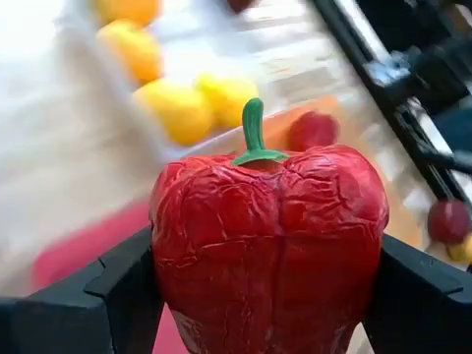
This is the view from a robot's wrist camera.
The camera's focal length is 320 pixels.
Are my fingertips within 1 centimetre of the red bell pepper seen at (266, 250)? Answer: no
